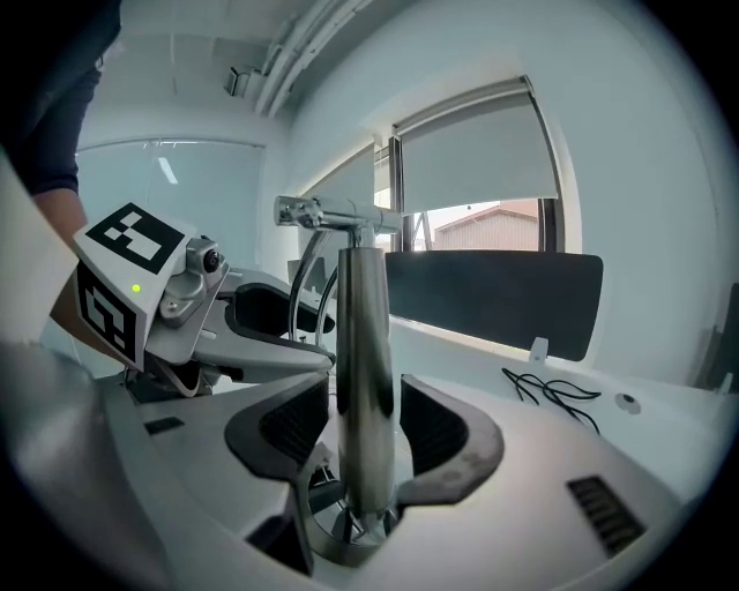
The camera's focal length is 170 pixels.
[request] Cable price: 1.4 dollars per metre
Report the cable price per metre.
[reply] The cable costs 1.4 dollars per metre.
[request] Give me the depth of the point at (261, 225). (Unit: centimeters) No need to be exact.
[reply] about 161 cm
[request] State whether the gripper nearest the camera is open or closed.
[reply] open, around a metal post
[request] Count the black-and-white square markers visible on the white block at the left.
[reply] two
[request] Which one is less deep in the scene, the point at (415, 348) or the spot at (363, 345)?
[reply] the spot at (363, 345)
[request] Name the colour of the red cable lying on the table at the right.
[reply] Black
